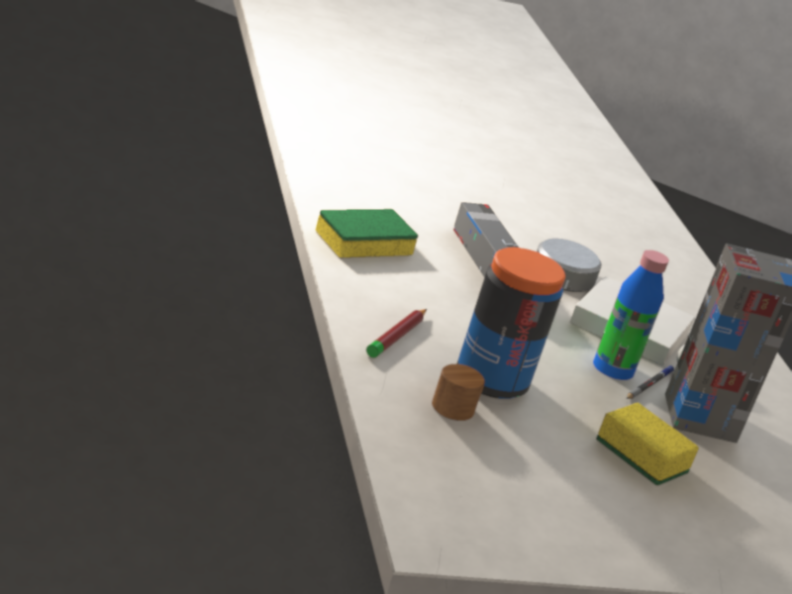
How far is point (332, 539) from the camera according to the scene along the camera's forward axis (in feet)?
8.608

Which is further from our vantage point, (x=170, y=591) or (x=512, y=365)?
(x=170, y=591)

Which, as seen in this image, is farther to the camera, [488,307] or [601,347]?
[601,347]

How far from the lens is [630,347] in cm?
166.7

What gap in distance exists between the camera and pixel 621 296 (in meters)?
1.656

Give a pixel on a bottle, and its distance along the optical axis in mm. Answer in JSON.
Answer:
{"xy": [633, 318], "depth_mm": 1650}

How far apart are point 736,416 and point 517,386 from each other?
249mm

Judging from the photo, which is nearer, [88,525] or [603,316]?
[603,316]

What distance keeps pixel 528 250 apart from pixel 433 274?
24.7 cm

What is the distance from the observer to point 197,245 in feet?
11.325

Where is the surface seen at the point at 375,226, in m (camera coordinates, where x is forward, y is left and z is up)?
(1.807, 0.025, 0.087)

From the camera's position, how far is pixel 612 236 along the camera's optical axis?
2041 mm

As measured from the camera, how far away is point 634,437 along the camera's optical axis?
1.522 meters

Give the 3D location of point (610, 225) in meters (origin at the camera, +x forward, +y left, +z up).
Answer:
(2.073, -0.304, 0.102)

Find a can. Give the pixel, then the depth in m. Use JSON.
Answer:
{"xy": [573, 262], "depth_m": 1.849}

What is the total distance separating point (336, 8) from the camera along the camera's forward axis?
260.8 centimetres

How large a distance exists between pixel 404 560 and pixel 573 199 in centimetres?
93.6

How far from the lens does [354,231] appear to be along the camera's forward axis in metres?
1.781

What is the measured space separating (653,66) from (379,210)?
2.779 m
